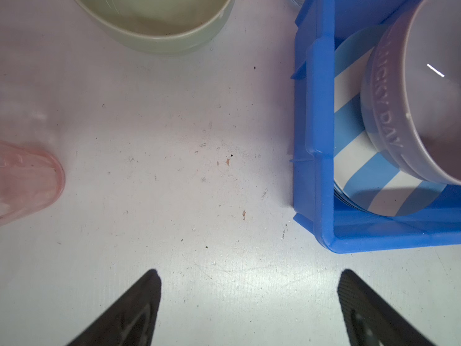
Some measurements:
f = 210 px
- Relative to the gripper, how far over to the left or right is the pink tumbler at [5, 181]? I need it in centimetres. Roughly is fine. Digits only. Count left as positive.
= +18
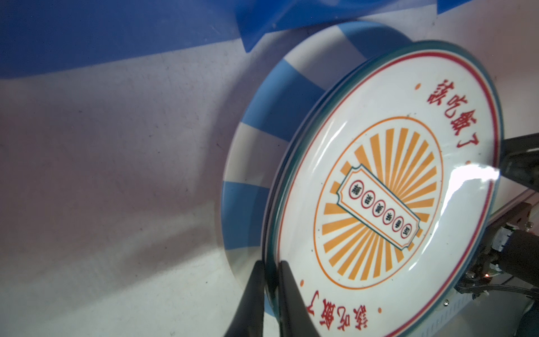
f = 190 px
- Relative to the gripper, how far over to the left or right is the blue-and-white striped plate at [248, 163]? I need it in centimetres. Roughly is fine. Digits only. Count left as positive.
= +1
